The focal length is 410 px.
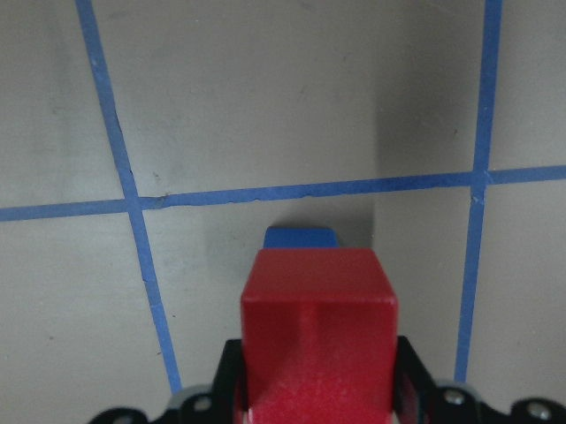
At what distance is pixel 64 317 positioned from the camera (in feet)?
1.072

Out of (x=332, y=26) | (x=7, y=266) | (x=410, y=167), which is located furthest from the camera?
(x=7, y=266)

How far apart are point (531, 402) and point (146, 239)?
10.09 inches

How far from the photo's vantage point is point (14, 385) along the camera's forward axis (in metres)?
0.355

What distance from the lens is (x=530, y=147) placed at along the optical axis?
267mm

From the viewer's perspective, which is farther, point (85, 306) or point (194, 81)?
point (85, 306)

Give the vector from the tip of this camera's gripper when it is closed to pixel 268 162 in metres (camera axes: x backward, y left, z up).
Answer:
(-0.115, 0.023, 0.091)

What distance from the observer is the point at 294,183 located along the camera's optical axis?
0.920ft

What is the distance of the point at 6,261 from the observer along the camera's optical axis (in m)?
0.309

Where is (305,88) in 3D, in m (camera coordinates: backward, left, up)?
(-0.258, -0.013, 0.077)

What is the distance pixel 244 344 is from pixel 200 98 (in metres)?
0.176

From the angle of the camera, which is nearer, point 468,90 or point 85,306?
point 468,90

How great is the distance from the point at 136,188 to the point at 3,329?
0.176 m

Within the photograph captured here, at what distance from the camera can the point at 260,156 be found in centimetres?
27.4

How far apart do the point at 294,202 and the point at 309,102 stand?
0.069 m

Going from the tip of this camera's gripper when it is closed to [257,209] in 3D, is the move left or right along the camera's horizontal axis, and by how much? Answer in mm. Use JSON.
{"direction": "left", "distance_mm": 31}

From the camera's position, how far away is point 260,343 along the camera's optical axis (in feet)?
0.437

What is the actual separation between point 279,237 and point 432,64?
14.5 cm

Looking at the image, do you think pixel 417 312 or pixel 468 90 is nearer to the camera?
pixel 468 90

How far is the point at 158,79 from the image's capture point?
258mm

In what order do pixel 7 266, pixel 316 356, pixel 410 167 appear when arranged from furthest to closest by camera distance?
pixel 7 266 → pixel 410 167 → pixel 316 356

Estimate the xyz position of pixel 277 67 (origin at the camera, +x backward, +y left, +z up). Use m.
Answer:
(-0.253, 0.005, 0.089)

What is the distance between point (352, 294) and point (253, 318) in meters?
0.033

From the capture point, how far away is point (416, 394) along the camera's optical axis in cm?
11.9

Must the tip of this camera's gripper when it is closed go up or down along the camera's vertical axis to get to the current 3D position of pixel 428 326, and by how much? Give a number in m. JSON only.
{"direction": "down", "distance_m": 0.032}

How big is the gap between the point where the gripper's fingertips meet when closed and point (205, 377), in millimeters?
217

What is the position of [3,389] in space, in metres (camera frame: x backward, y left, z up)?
(-0.357, 0.246, -0.155)
